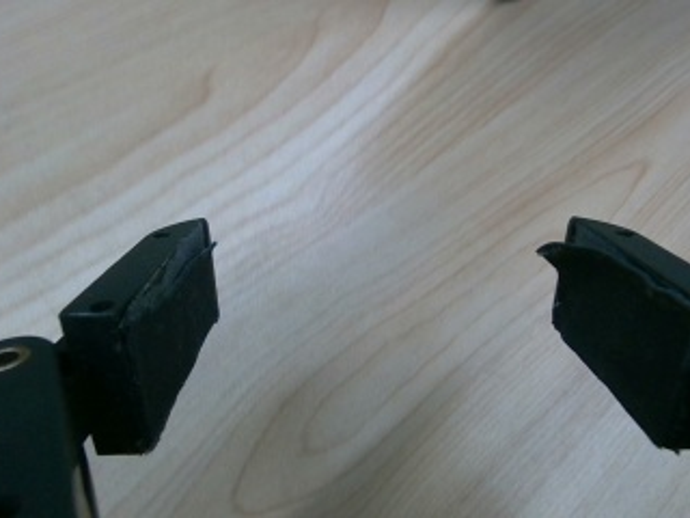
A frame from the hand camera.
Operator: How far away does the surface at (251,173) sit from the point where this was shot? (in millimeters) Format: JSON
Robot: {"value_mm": 155}
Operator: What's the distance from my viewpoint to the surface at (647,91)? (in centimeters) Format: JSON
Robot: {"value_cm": 18.0}
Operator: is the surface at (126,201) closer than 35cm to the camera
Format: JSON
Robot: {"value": true}
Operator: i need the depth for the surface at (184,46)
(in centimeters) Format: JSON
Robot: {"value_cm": 18.1}
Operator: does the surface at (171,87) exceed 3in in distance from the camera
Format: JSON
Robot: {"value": true}
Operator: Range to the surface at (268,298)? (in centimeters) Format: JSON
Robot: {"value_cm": 13.6}
